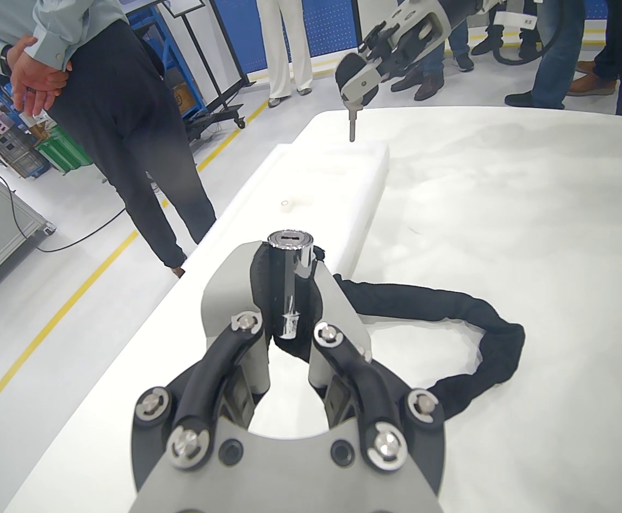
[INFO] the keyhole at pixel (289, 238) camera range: 0.12 metres
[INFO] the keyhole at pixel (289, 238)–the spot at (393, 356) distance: 0.19 metres
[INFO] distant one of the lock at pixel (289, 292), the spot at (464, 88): the spot at (464, 88)
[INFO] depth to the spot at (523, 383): 0.21 metres
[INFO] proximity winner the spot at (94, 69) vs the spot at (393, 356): the spot at (393, 356)
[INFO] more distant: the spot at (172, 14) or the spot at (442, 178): the spot at (172, 14)
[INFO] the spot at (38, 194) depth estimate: 3.16 metres
